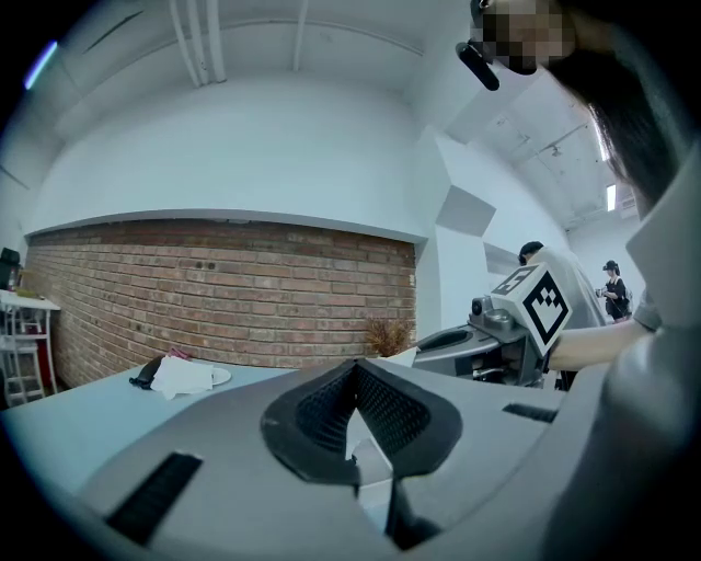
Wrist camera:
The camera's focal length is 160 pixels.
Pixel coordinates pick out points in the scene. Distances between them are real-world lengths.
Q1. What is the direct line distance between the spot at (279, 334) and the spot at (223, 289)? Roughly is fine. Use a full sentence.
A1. Taking depth into account, the spot at (279, 334) and the spot at (223, 289) are 13 in apart.

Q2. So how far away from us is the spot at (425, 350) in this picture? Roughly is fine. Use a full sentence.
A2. The camera is separated from the spot at (425, 350) by 7 in.

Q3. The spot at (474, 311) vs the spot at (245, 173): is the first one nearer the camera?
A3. Yep

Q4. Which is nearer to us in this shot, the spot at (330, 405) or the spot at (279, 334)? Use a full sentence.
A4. From the camera's viewpoint, the closer of the spot at (330, 405) and the spot at (279, 334) is the spot at (330, 405).

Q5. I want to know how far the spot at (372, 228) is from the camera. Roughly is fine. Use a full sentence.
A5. The z-distance from the camera to the spot at (372, 228) is 30 in.

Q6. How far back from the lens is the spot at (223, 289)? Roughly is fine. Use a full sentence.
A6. The spot at (223, 289) is at a depth of 25 in.

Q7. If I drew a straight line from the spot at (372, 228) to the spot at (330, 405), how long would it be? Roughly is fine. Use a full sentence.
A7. The spot at (372, 228) and the spot at (330, 405) are 30 in apart.

